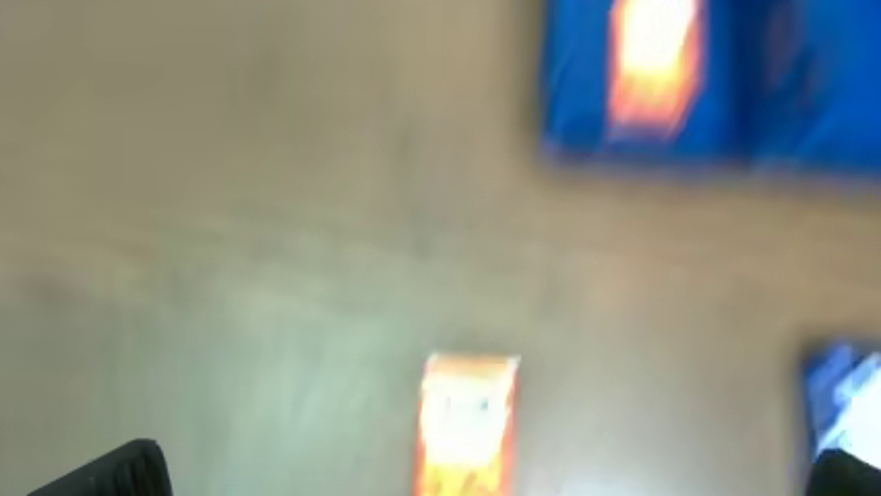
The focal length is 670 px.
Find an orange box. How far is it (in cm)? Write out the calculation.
Location: (468, 395)
Endpoints: (419, 444), (512, 450)
Size in the image = √((512 − 419)² + (450 − 444)²) = 93 px
True size ≈ 3.8 cm
Distance = focal length × true size / size in the image = 670 × 3.8 / 93 = 27.4 cm
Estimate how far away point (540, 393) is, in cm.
28.2
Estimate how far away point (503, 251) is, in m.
0.294
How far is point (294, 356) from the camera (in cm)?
28.2
